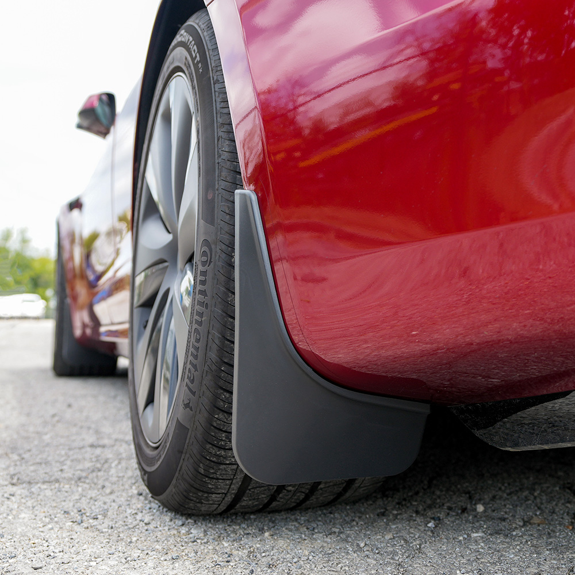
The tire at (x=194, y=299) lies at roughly 1.13 m from the camera.
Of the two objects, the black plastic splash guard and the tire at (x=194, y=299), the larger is the tire.
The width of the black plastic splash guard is 0.23 m.
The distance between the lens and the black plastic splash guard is 1.06 m.
